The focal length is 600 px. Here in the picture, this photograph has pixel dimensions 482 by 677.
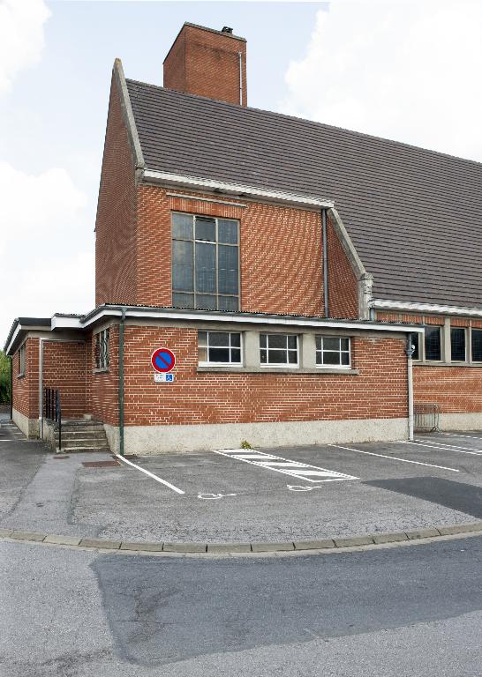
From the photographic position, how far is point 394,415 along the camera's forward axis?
725 inches

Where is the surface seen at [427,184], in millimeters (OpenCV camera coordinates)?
(9097, -7506, 29062)

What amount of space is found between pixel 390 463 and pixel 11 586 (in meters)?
9.61

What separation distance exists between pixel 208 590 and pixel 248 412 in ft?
35.1

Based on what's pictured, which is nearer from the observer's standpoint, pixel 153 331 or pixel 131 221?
pixel 153 331

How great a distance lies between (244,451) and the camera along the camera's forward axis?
15.2m

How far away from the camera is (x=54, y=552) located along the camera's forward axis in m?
6.67

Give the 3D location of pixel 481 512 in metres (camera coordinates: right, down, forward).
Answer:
(3.46, 2.51, 8.58)

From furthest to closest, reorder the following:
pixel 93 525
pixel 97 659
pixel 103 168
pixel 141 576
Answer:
pixel 103 168 → pixel 93 525 → pixel 141 576 → pixel 97 659

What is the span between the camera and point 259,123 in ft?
87.5

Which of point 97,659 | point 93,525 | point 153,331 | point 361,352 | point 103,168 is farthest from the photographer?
point 103,168

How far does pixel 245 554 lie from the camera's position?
6703 mm

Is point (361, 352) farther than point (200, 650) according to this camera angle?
Yes

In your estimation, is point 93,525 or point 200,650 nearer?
point 200,650

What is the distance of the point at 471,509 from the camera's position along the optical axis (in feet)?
28.6

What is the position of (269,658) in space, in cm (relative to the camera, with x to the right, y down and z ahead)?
(20, 220, 409)

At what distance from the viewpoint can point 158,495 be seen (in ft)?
31.4

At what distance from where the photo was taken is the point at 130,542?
22.9 ft

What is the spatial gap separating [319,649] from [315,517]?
12.9 feet

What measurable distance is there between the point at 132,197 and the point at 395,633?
59.4 feet

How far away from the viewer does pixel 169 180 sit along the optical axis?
66.1ft

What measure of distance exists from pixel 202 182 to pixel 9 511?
48.0 feet

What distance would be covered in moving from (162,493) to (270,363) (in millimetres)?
7554
